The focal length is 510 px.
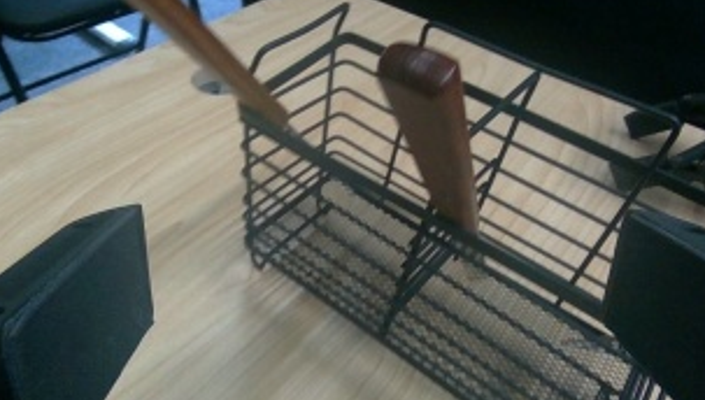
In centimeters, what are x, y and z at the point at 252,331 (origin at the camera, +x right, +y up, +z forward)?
(-5.5, -7.2, 27.4)

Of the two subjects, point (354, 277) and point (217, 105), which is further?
point (217, 105)

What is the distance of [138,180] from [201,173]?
43mm

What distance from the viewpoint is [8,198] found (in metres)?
0.32

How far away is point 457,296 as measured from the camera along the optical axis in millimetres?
305

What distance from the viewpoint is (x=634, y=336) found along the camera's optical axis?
87 mm

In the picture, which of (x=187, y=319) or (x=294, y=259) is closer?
(x=187, y=319)

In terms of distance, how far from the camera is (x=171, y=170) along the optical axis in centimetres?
35.8

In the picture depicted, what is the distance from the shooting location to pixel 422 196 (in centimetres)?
35.9

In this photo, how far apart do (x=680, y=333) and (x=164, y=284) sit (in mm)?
267

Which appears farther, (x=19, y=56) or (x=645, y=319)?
(x=19, y=56)

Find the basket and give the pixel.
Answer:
(440, 270)

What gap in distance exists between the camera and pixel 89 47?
149.1cm

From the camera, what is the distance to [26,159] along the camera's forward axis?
35.1 cm

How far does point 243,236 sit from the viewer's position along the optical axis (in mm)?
323

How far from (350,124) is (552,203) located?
0.549 feet

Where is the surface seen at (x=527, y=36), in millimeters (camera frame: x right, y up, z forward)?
(426, 402, 1264)

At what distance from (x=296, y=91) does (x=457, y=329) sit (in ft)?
0.83
